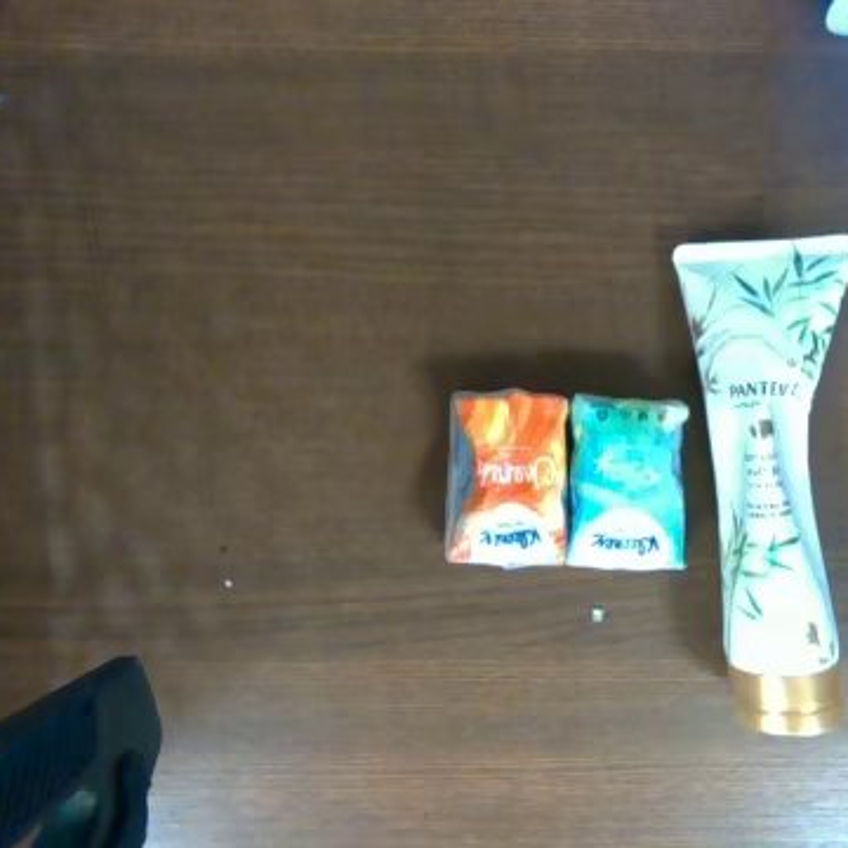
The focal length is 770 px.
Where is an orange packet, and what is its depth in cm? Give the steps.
Pixel: (507, 451)
Edge pixels: (504, 566), (509, 392)
Span in pixels = √((509 - 504)² + (566 - 392)²) = 174 px
Physical span ≈ 7.6 cm
Depth = focal length × physical span / span in pixels = 770 × 7.6 / 174 = 33.6 cm
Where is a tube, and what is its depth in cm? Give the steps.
Pixel: (764, 286)
Edge pixels: (766, 241), (766, 731)
Span in pixels = 731 - 241 = 490 px
Physical span ≈ 21.0 cm
Depth = focal length × physical span / span in pixels = 770 × 21.0 / 490 = 33.0 cm
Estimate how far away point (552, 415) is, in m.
0.329
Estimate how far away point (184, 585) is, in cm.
35.4
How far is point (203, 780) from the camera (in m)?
0.359
